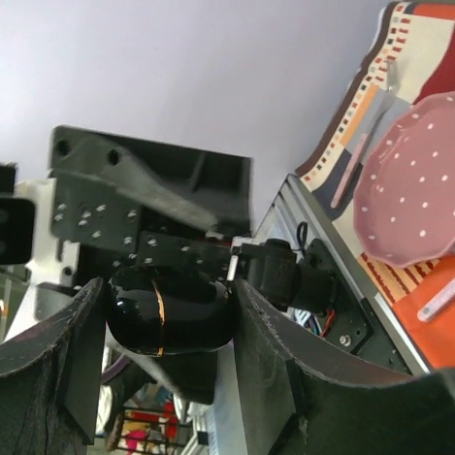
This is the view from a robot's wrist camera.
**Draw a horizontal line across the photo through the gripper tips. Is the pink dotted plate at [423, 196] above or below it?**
Above.

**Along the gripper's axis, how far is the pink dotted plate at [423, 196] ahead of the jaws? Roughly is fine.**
9 in.

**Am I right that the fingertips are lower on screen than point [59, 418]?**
No.

